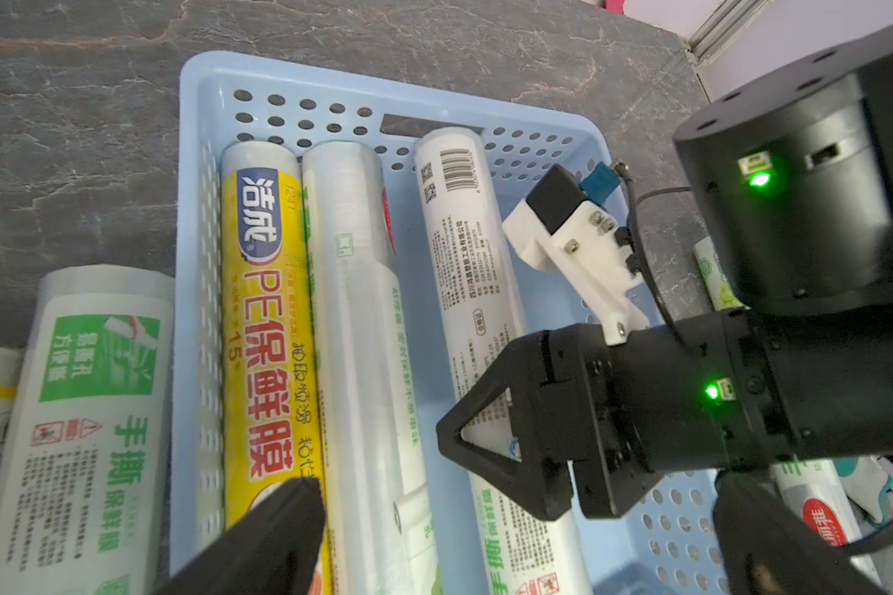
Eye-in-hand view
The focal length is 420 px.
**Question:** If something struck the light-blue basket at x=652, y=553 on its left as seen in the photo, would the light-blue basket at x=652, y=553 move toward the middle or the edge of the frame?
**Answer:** the edge

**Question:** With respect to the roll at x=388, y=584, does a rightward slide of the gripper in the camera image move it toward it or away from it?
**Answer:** away from it

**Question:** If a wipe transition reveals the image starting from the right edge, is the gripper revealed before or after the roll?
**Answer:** before

